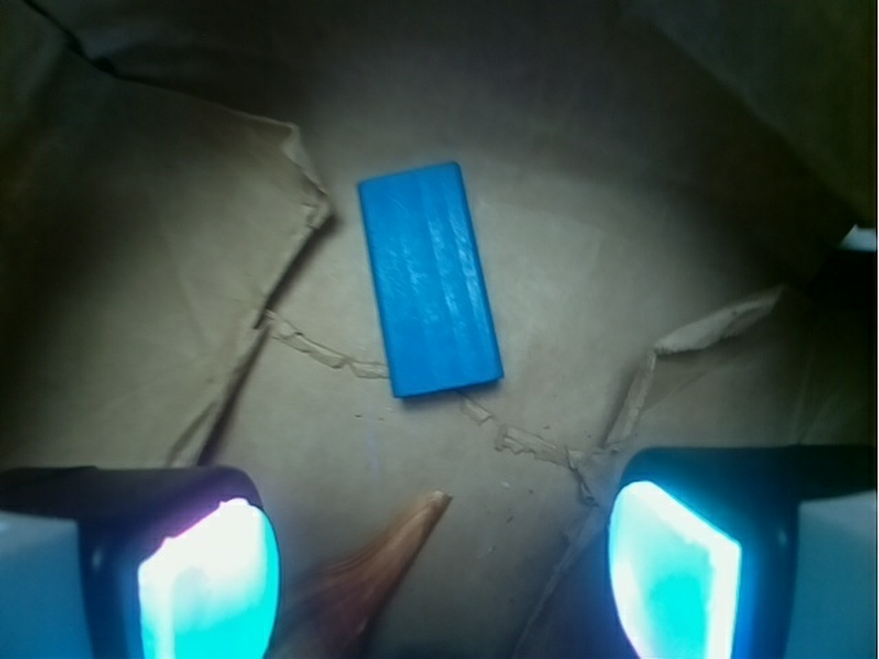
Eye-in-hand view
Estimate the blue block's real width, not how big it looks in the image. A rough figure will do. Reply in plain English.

The real-world width of the blue block is close to 3 cm.

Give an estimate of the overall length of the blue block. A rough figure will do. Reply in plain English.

At its longest, the blue block measures roughly 6 cm.

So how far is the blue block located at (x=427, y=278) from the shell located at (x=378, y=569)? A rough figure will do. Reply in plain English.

Measured in 3D, the distance from the blue block to the shell is 8 cm.

